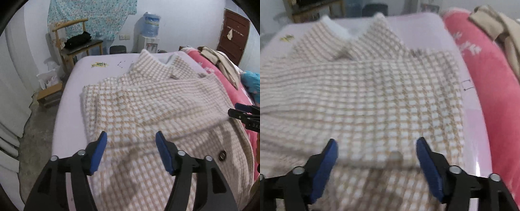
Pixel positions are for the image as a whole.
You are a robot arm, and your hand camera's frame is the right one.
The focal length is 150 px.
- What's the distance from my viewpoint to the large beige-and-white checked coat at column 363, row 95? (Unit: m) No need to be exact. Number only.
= 0.20
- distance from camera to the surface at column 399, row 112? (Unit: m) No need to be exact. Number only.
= 0.18
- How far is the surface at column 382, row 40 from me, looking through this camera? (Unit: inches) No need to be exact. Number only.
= 11
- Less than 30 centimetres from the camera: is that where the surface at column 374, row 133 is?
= Yes
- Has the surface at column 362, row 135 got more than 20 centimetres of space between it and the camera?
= No
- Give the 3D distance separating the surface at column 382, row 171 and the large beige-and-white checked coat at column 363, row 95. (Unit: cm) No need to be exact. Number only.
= 10
